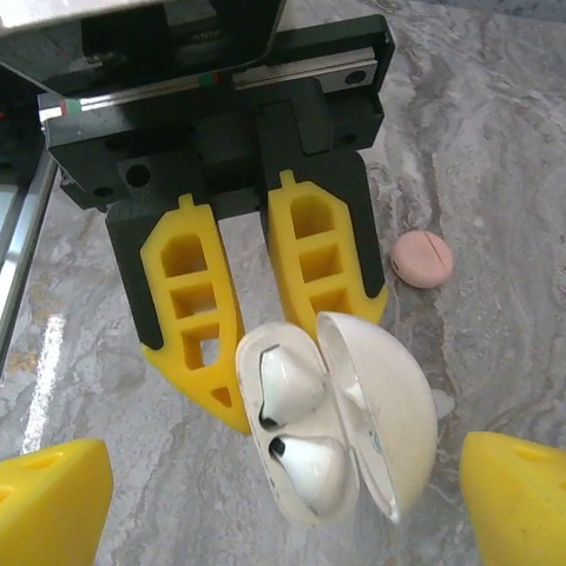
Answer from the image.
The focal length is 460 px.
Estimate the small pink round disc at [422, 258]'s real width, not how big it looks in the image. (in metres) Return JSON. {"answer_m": 0.050}
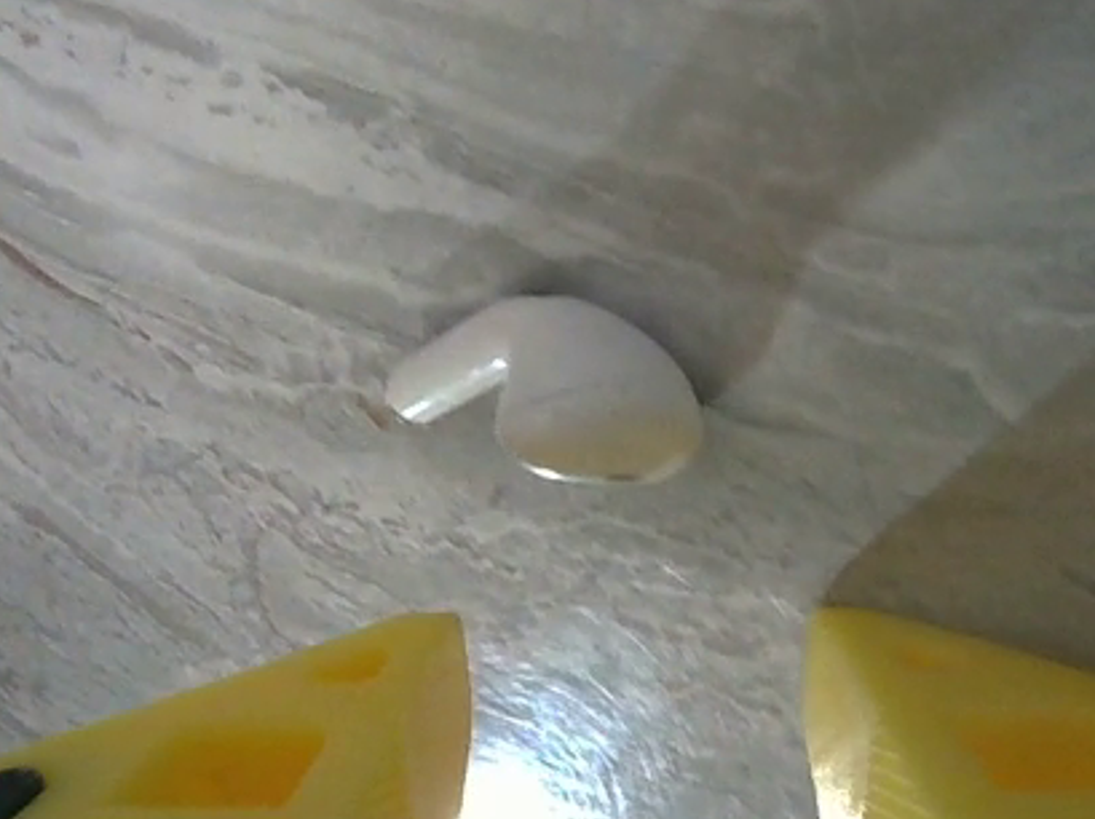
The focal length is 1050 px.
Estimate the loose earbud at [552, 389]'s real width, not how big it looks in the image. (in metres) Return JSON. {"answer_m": 0.014}
